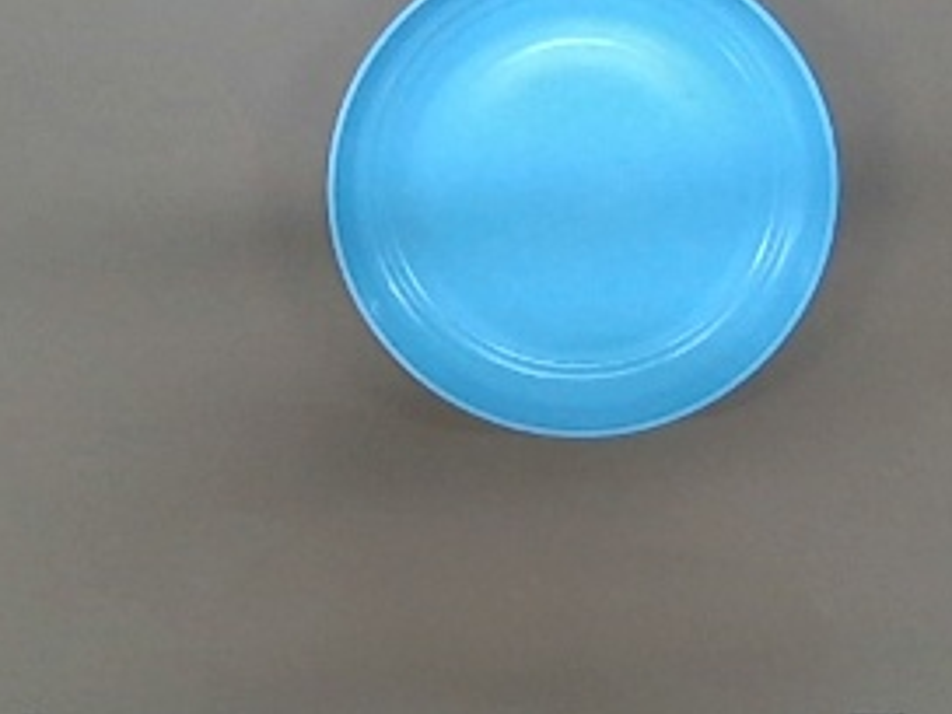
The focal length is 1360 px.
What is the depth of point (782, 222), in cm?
53.8
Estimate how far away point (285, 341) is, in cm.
56.4
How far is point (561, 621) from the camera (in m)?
0.593
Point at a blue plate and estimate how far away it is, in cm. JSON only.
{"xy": [582, 148], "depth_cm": 54.2}
